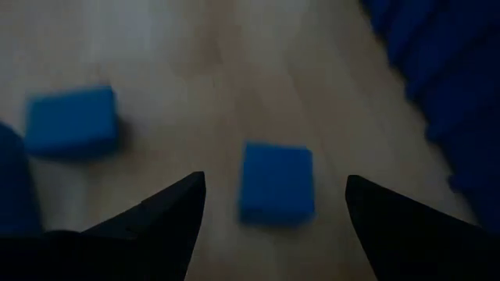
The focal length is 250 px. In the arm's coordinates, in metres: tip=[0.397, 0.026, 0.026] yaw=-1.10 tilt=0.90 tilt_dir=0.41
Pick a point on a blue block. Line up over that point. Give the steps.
Blue block: at (72, 119)
Spot straight below the gripper: (277, 184)
Error right in the picture ≈ -0.097 m
Error up in the picture ≈ 0.030 m
Picture right, in the arm's axes = (cos(yaw), sin(yaw)) = (cos(-1.10), sin(-1.10)) = (0.454, -0.891)
Picture up, in the arm's axes = (-sin(yaw), cos(yaw)) = (0.891, 0.454)
Move = error right × picture right + error up × picture up = -0.097 × (0.454, -0.891) + 0.030 × (0.891, 0.454) = (-0.017, 0.100) m
New position = tip + move = (0.397, 0.026) + (-0.017, 0.100) = (0.380, 0.126) m
Length of the move = √((-0.017)² + 0.100²) = 0.101 m
Lined up before moving (within 0.02 m)? 0.101 ≥ 0.02, so no
